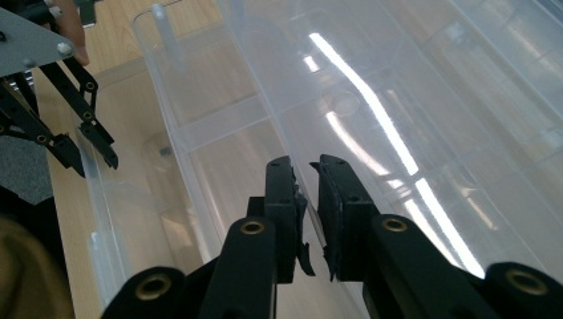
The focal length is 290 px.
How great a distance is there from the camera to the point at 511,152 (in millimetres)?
260

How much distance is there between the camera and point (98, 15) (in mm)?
413

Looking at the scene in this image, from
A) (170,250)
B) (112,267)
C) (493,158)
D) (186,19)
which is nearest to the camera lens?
(112,267)

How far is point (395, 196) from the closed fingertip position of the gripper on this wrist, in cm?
16.2

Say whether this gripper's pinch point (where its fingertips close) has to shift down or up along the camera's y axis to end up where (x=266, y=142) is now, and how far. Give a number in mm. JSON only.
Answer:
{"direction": "up", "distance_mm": 24}

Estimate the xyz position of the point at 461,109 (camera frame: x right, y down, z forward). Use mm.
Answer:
(179, -49, 285)

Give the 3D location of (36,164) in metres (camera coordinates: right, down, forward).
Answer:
(-0.900, 0.017, 1.054)

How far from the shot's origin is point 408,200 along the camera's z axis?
0.797 feet

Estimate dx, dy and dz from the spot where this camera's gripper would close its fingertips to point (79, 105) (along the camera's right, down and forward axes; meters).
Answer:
(-0.158, -0.046, 0.099)

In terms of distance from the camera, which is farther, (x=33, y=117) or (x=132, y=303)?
(x=33, y=117)

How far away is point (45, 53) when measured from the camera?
15.1cm

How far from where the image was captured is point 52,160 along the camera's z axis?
334mm

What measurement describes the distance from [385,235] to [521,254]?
0.230 m

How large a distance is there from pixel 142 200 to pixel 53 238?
0.534 ft

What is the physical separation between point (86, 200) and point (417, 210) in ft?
1.097

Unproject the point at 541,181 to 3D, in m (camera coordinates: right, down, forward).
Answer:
(0.222, 0.019, 0.245)

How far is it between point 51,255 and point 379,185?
1.261 ft

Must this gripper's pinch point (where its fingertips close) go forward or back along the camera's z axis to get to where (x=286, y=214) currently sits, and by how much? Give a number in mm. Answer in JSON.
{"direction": "back", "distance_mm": 36}

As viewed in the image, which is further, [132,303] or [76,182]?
[76,182]

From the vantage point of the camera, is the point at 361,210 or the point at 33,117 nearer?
the point at 361,210

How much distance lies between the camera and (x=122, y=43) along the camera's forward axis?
1.283 feet

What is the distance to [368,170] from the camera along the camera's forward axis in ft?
0.849

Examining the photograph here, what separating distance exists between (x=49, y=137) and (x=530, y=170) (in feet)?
1.266

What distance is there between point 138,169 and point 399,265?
1.070ft

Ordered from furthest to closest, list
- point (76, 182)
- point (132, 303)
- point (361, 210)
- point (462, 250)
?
1. point (76, 182)
2. point (462, 250)
3. point (361, 210)
4. point (132, 303)

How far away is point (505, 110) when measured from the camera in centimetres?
28.2

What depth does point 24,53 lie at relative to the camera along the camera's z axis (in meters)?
0.148
